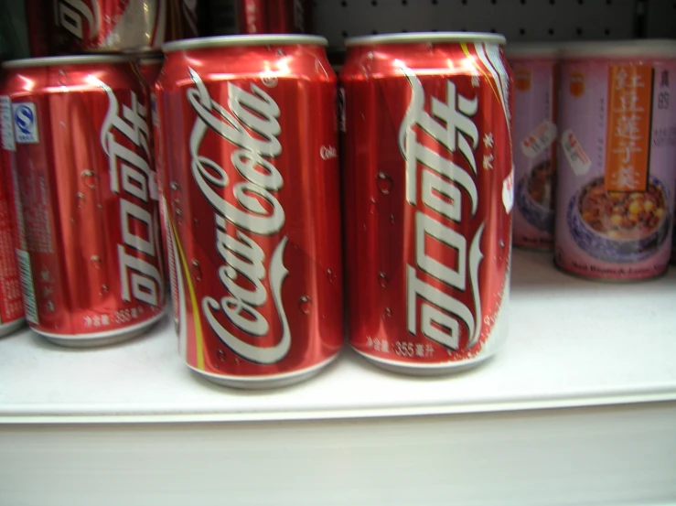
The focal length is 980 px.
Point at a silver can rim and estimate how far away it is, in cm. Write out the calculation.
Position in the image: (242, 40)
Endpoints: (162, 46), (325, 38)
Span in the image = √((325 − 162)² + (46 − 38)²) = 163 px
Real span ≈ 5.5 cm
Distance = focal length × real span ÷ span in the image = 980 × 5.5 ÷ 163 = 33.1 cm
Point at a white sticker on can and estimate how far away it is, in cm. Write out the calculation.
Position in the image: (509, 191)
Endpoints: (507, 213), (511, 166)
Span in the image = √((511 − 507)² + (213 − 166)²) = 47 px
Real span ≈ 1.7 cm
Distance = focal length × real span ÷ span in the image = 980 × 1.7 ÷ 47 = 35.4 cm
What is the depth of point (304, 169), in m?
0.34
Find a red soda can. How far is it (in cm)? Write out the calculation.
Position in the image: (254, 206)
Endpoints: (243, 36), (262, 387)
Span in the image = √((262 − 243)² + (387 − 36)²) = 352 px
Real span ≈ 12.2 cm
Distance = focal length × real span ÷ span in the image = 980 × 12.2 ÷ 352 = 34.0 cm
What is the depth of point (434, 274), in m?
0.35
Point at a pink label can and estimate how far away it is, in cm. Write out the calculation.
Position in the image: (535, 143)
Endpoints: (535, 44), (535, 247)
Span in the image = 247 − 44 = 203 px
Real span ≈ 10.5 cm
Distance = focal length × real span ÷ span in the image = 980 × 10.5 ÷ 203 = 50.7 cm
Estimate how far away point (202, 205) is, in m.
0.34
